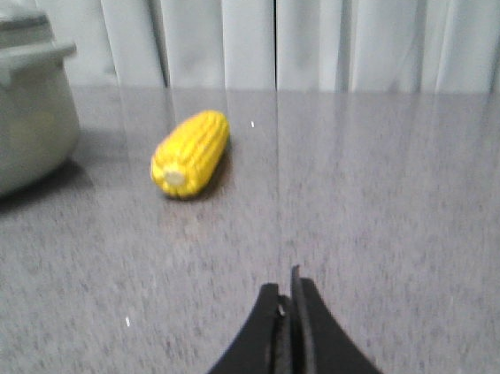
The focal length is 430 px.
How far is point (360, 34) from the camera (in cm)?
70.2
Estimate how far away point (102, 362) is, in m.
0.221
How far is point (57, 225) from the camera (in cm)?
34.6
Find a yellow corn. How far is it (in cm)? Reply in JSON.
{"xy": [186, 159], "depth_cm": 36.3}
